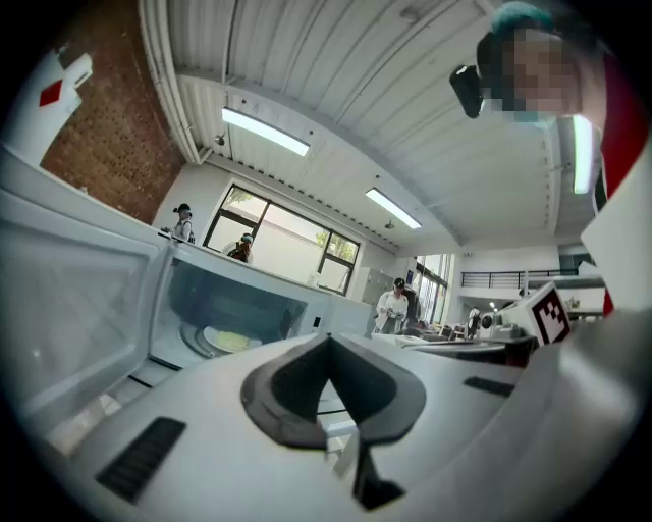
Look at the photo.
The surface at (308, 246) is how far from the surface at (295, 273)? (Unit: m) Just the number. 0.68
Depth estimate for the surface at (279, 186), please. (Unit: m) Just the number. 2.87
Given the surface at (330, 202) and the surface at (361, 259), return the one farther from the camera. surface at (361, 259)
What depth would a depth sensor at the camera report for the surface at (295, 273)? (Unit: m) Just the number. 3.27
